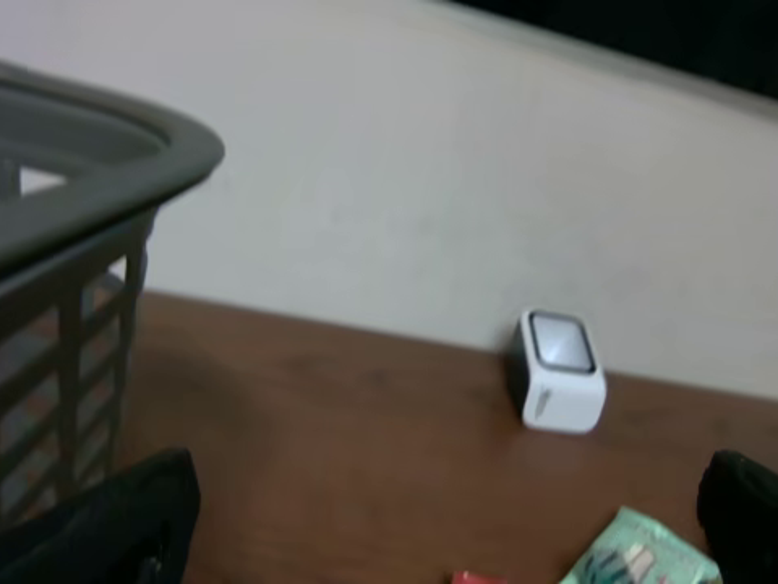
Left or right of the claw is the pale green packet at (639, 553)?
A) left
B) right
B
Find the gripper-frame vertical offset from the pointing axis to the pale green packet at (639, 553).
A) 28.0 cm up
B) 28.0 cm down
B
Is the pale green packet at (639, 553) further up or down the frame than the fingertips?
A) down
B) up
A
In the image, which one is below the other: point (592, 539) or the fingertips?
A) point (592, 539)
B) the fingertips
A
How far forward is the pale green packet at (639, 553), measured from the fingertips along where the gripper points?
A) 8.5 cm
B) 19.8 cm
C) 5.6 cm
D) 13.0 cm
B
